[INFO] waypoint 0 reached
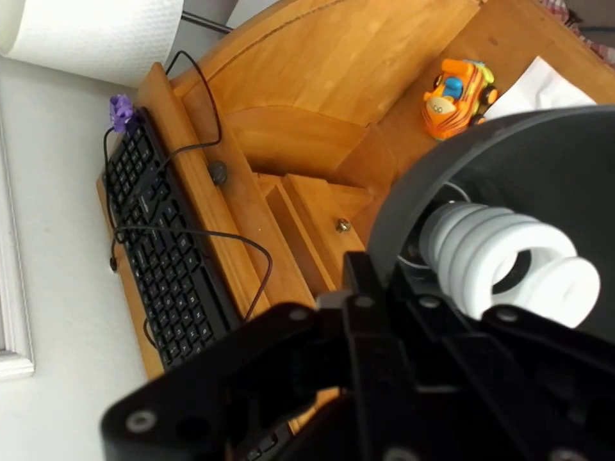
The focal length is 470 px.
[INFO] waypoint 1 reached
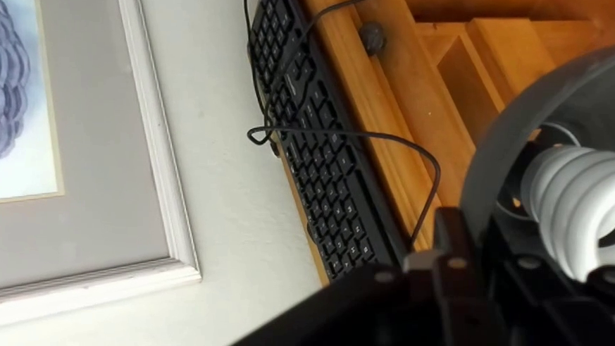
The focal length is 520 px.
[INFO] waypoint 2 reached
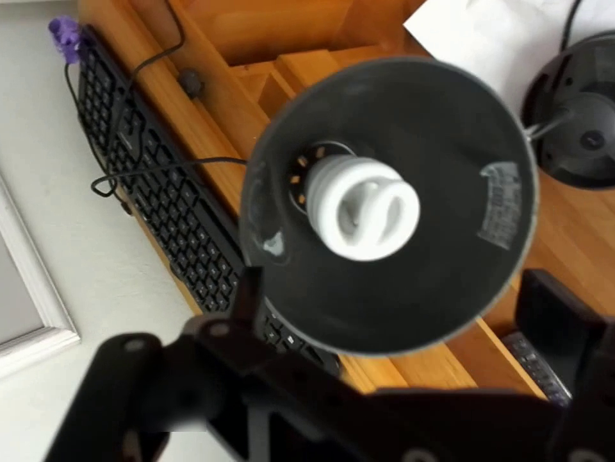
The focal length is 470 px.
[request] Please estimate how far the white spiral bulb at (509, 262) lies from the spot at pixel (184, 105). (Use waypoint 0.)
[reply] about 52.1 centimetres
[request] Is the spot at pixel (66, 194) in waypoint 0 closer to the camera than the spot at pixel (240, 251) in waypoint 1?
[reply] no
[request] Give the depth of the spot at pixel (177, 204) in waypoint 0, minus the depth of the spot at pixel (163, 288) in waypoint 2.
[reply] -10.0 centimetres
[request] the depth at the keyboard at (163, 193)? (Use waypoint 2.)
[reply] about 46.9 centimetres
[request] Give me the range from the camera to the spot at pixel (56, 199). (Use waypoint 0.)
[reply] about 69.7 centimetres
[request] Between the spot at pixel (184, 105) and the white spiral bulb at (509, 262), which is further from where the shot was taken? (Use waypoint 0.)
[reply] the spot at pixel (184, 105)
